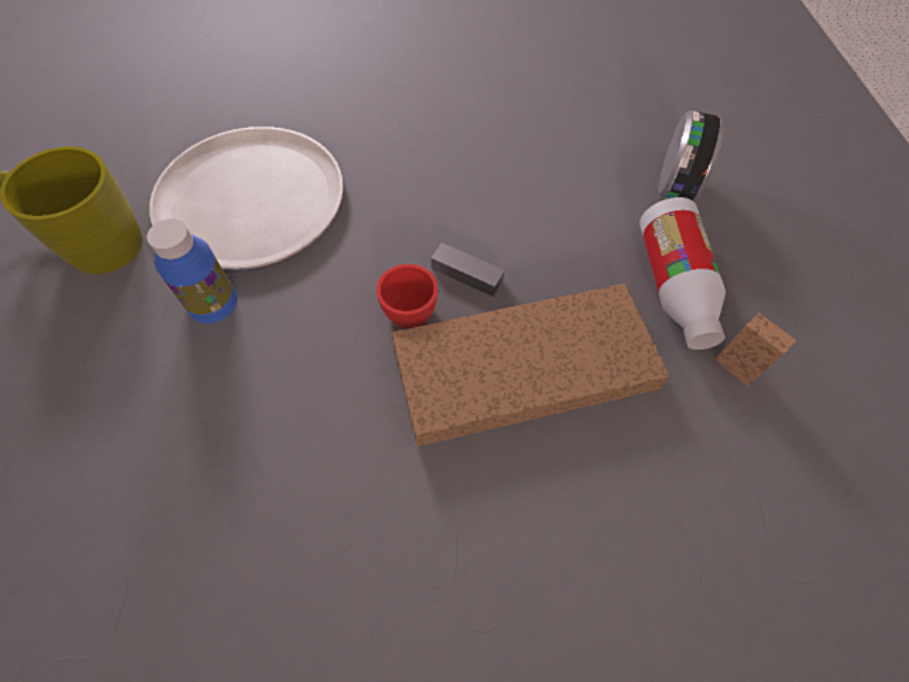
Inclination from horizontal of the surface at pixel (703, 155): 44 deg
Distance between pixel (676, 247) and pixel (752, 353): 4.3 inches
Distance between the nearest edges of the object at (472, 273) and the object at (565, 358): 1.2 inches
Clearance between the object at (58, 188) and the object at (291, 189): 0.5 inches
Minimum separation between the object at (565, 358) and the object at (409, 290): 0.3 inches
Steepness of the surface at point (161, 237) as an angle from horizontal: 0 deg
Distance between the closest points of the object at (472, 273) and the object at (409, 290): 1.1 inches
